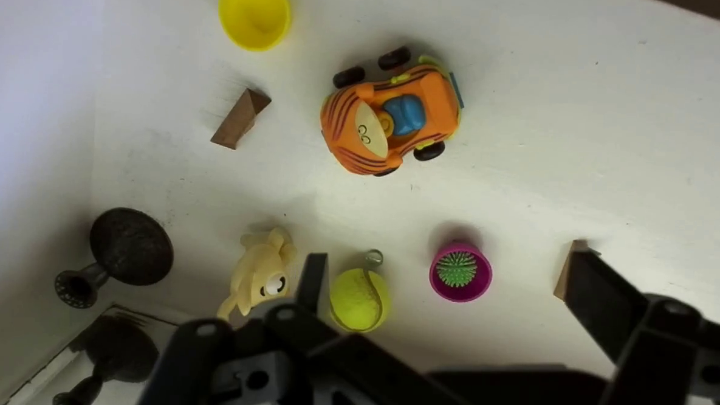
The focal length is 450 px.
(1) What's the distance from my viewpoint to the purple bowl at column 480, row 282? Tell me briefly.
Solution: Estimated at 44 cm.
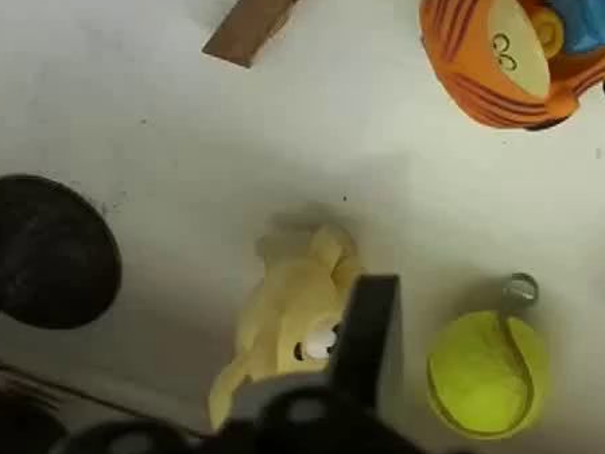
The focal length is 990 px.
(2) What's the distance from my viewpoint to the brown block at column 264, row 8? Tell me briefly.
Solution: Estimated at 47 cm.
